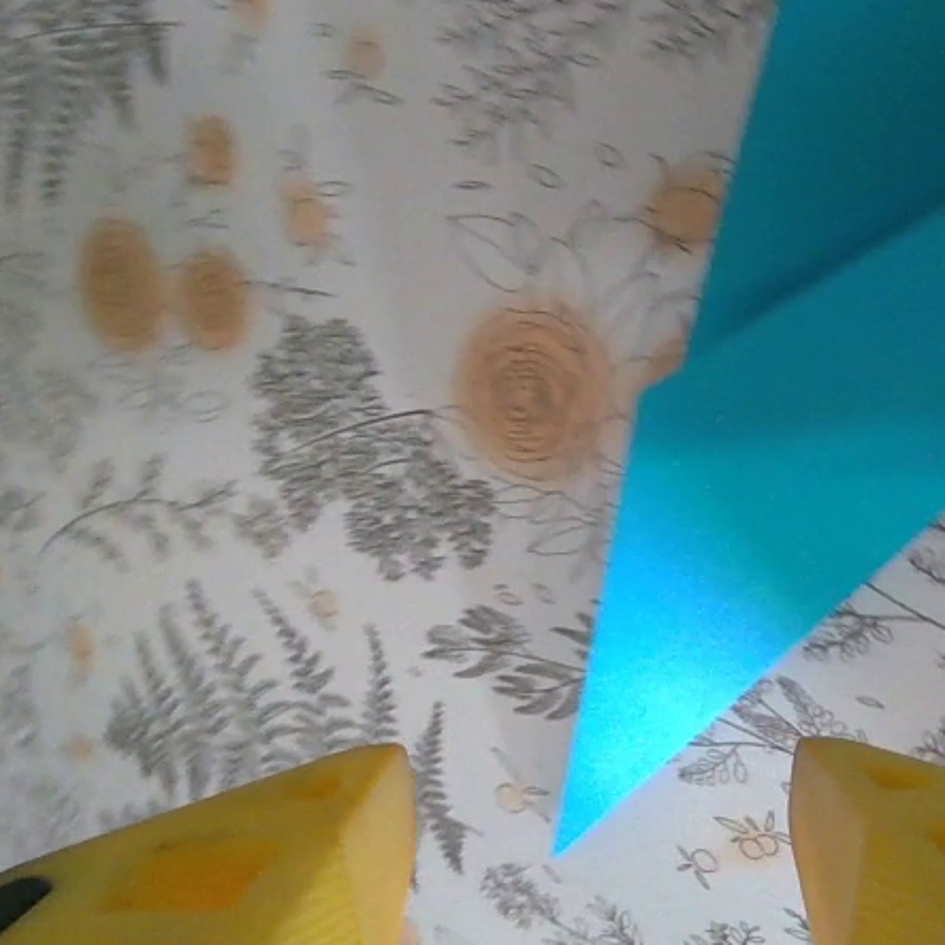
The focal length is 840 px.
The left/right displacement of the plane located at 907,380 relative to the tool tip is 2 inches to the right.
The fingertips would draw even with the plane located at 907,380 after a forward move of 2 inches.
